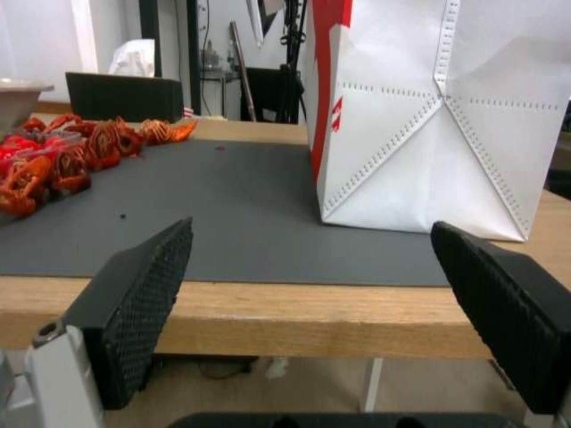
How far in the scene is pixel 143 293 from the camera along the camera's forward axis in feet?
0.269

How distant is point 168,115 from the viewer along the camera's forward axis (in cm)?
70.1

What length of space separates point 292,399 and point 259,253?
38.17 inches

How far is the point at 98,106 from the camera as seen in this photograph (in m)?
0.672

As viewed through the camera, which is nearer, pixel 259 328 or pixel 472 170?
pixel 259 328

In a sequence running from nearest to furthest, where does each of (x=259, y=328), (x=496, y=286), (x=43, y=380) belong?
1. (x=43, y=380)
2. (x=496, y=286)
3. (x=259, y=328)

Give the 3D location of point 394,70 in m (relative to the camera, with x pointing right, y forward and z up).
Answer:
(0.087, 0.235, 0.089)

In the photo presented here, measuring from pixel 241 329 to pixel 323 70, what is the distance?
0.202 metres

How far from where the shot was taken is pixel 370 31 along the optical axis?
0.747 ft

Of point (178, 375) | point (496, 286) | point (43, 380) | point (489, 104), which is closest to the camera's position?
point (43, 380)

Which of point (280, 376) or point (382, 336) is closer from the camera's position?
point (382, 336)

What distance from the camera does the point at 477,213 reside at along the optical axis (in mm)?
260

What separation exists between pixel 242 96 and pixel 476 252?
274.1 cm

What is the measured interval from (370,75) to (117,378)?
0.755 ft

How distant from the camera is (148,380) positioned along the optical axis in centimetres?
106.8

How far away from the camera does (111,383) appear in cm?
7.1

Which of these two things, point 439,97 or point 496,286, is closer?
point 496,286

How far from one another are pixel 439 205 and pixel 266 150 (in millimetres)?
318

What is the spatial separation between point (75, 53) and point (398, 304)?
86.4 centimetres

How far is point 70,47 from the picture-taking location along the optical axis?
0.699 meters

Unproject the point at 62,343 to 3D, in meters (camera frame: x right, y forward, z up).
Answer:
(-0.051, 0.064, -0.022)

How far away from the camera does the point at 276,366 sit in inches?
45.84

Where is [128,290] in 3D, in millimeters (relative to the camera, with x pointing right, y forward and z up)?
(-43, 77, -15)
